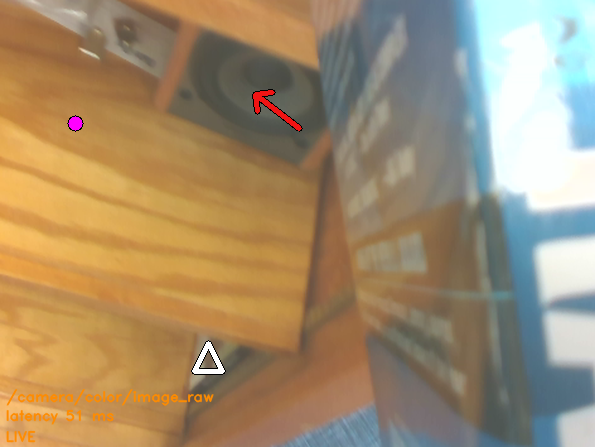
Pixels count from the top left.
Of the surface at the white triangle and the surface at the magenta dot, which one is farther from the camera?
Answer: The surface at the white triangle
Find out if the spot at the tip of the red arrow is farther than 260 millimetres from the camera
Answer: Yes
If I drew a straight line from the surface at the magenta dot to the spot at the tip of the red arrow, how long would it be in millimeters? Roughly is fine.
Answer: Around 141 millimetres
